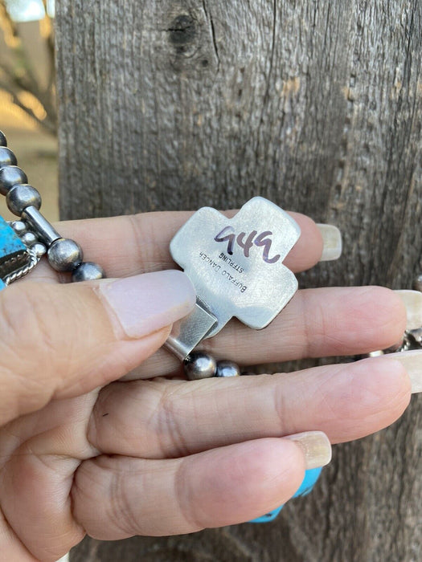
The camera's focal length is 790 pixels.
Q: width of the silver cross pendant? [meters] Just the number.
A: 0.030
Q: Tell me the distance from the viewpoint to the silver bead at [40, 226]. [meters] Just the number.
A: 0.184
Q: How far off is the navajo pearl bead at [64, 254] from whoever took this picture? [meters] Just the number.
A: 0.180
